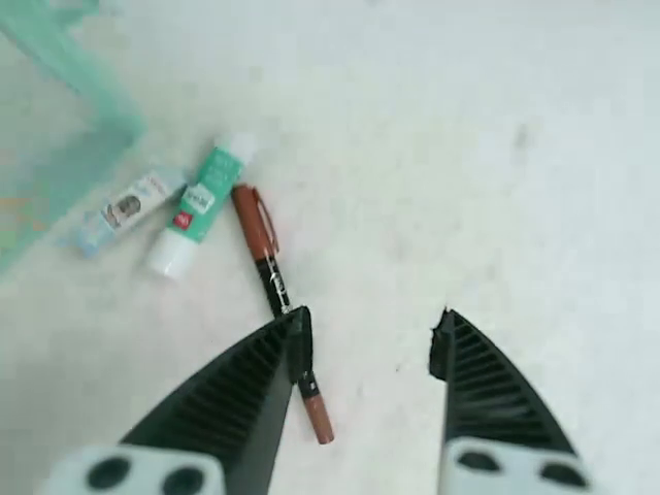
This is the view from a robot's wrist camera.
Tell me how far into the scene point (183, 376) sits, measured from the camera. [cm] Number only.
24.4
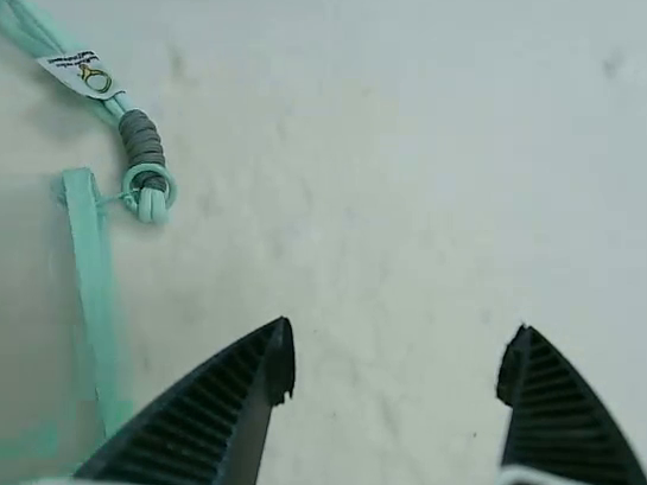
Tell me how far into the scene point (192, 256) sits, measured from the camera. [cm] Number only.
24.4
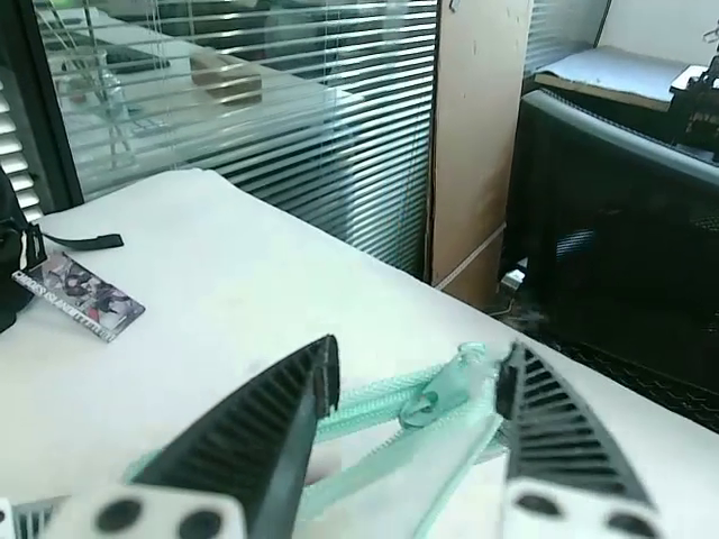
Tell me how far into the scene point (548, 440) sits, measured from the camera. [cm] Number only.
9.5
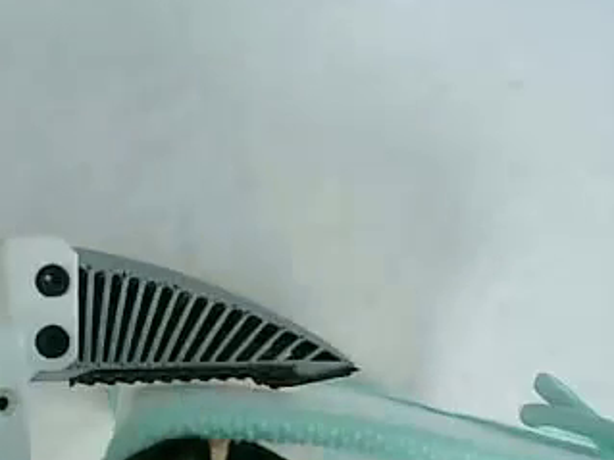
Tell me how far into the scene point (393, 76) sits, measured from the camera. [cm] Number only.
32.9
